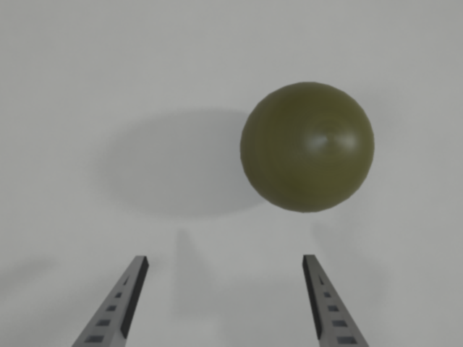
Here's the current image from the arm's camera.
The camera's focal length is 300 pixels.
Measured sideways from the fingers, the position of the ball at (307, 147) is 3.4 centimetres to the right.
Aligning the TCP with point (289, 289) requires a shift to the right.
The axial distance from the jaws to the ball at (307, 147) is 1.6 centimetres.
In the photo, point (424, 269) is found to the right of the gripper.
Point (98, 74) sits 13.4 centimetres from the gripper's fingertips.
